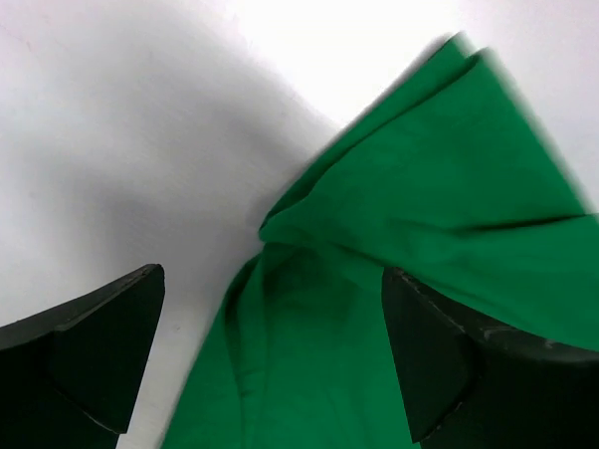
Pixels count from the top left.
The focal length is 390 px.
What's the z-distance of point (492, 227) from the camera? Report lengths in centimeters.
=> 20.0cm
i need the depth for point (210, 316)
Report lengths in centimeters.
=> 21.0cm
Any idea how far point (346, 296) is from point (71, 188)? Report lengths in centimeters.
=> 14.8cm
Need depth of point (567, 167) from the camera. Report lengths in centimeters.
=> 19.2cm
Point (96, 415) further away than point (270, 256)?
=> no
